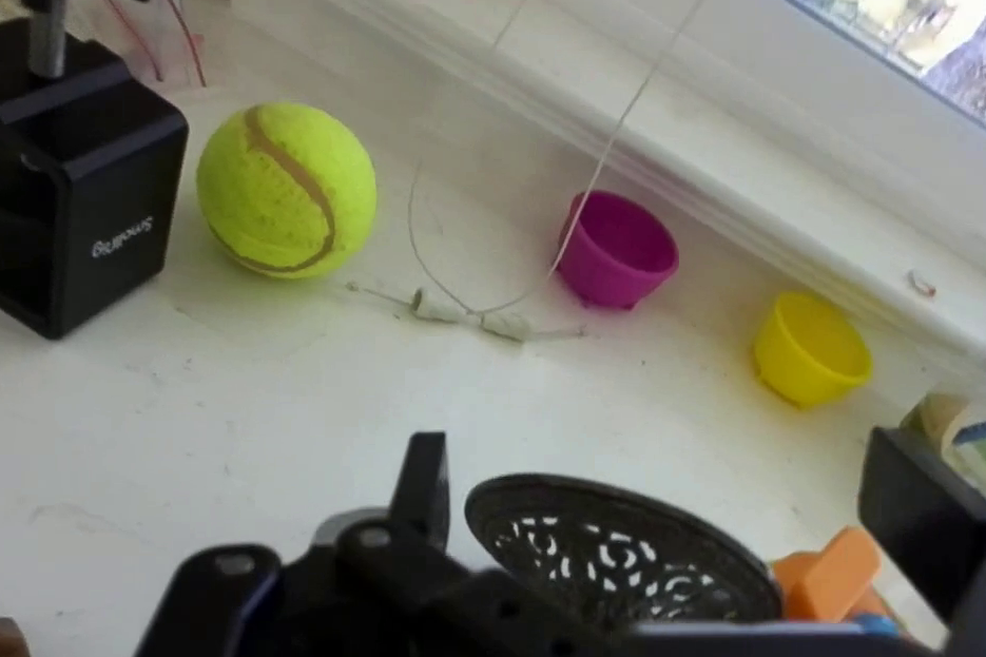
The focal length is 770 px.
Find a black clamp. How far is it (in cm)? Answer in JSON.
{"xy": [116, 217], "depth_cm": 22.9}
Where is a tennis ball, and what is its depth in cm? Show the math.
Location: (288, 189)
Opposite edges: (197, 190), (377, 190)
Span in the image = 377 - 197 = 180 px
True span ≈ 6.2 cm
Depth = focal length · true span / span in the image = 770 · 6.2 / 180 = 26.5 cm
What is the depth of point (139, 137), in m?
0.221
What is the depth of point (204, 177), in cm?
27.0
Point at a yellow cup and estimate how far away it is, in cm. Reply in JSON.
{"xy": [800, 355], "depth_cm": 38.4}
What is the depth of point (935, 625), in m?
0.343
